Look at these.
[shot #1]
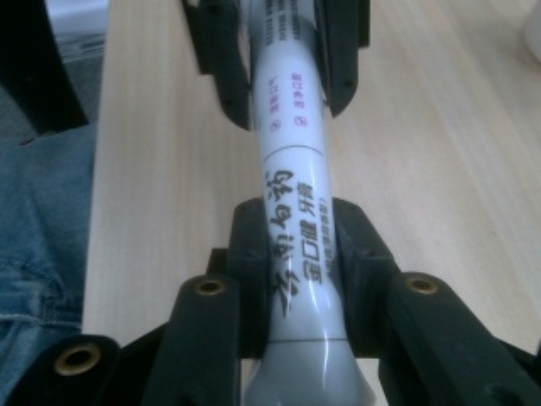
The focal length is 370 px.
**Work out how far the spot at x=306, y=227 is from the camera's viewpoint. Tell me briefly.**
It's 82mm away.

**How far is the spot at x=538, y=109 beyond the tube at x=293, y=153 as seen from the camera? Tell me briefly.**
Roughly 102mm.

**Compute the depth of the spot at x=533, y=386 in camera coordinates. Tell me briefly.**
Looks like 47mm.

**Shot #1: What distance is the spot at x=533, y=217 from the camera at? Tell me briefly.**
About 165mm from the camera.

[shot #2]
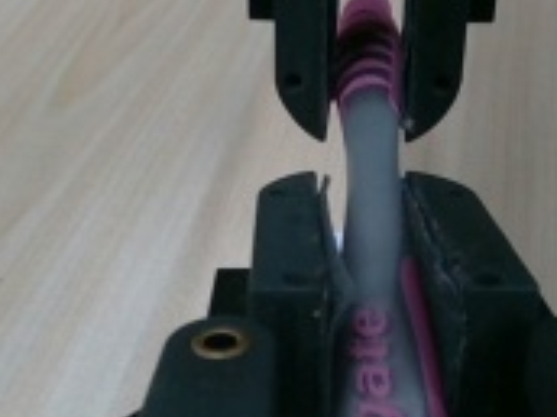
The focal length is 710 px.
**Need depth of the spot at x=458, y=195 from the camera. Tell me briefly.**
Around 98mm.

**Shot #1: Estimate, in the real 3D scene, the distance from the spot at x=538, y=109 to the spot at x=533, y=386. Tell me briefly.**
Just about 191mm.

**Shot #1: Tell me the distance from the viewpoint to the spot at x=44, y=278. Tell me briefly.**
Maybe 212mm.

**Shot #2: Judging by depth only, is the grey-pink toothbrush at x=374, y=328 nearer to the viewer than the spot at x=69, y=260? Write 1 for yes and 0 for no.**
1

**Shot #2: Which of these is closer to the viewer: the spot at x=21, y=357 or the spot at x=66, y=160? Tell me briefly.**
It looks like the spot at x=21, y=357 is nearer.

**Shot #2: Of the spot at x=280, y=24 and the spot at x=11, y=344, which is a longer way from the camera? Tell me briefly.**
The spot at x=11, y=344, I'd say.

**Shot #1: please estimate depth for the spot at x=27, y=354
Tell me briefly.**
I'd say 188mm.

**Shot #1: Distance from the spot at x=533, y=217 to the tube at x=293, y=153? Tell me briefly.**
Around 136mm, point to point.

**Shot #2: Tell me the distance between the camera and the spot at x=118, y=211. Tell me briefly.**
Its depth is about 214mm.

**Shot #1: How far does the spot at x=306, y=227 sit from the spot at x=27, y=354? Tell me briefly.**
Just about 187mm.

